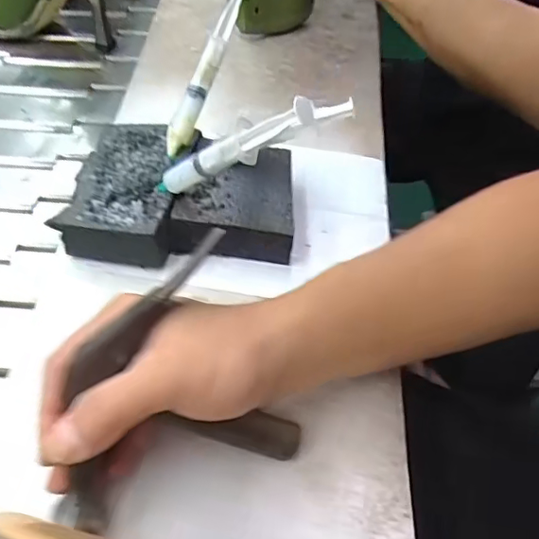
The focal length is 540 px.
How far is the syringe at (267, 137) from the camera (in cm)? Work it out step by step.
Endpoints: (158, 189), (351, 99)
Real size ≈ 13.4 cm
Apparent size = √((351 − 158)² + (189 − 99)²) = 213 px
Distance = focal length × real size / apparent size = 540 × 13.4 / 213 = 34.0 cm
